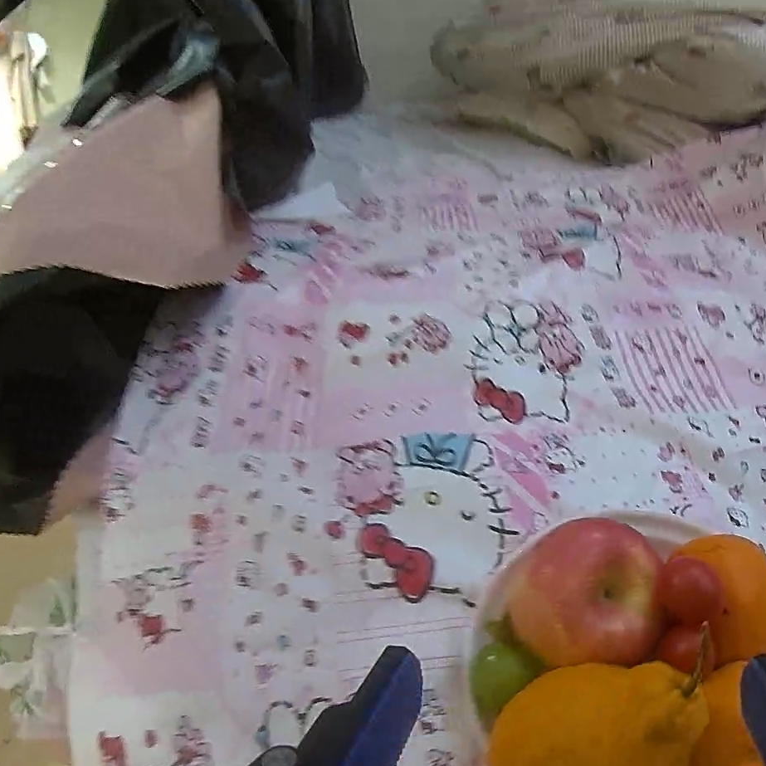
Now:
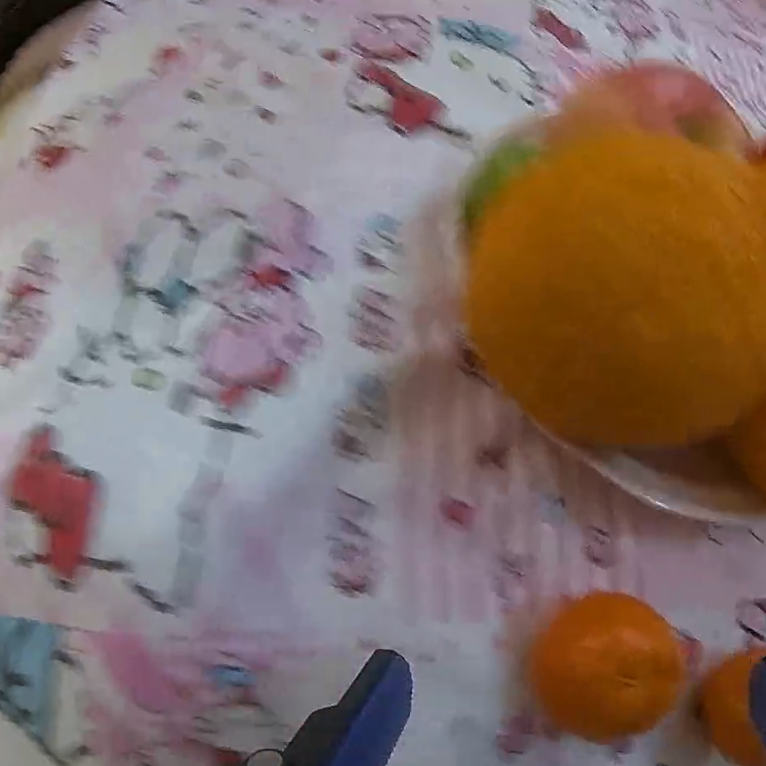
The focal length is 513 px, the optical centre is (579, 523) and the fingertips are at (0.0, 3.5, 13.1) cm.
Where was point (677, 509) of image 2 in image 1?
out of view
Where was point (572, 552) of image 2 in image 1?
out of view
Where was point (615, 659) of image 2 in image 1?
out of view
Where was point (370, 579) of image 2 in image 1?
out of view
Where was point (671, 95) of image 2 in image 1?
[591, 556]
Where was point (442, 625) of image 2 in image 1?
out of view
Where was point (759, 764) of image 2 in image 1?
out of view
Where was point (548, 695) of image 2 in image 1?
out of view
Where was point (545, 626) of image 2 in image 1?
out of view
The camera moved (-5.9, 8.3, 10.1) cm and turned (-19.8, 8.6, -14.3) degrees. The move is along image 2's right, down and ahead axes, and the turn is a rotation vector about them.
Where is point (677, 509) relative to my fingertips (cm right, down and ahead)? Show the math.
Same point in image 1: out of view, so can't triangulate
Depth by eye ~ 15.7 cm
Right of the camera = (x - centre x) * depth / focal length = (677 - 579) * 15.7 / 513 = 3.0 cm
Down from the camera = (y - centre y) * depth / focal length = (509 - 523) * 15.7 / 513 = -0.4 cm
From the fingertips = (right, down, depth) - fingertips = (3.0, -0.4, 15.7) - (0.0, 3.5, 13.1) = (3.0, -3.9, 2.6) cm
If I closed now, would that point be between the fingertips? no
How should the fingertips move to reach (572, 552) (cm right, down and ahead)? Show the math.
Same point in image 1: out of view, so can't triangulate
Depth by eye ~ 16.5 cm
Right of the camera = (x - centre x) * depth / focal length = (572 - 579) * 16.5 / 513 = -0.2 cm
Down from the camera = (y - centre y) * depth / focal length = (552 - 523) * 16.5 / 513 = 0.9 cm
From the fingertips = (right, down, depth) - fingertips = (-0.2, 0.9, 16.5) - (0.0, 3.5, 13.1) = (-0.2, -2.6, 3.4) cm
If I closed now, would that point be between the fingertips? no
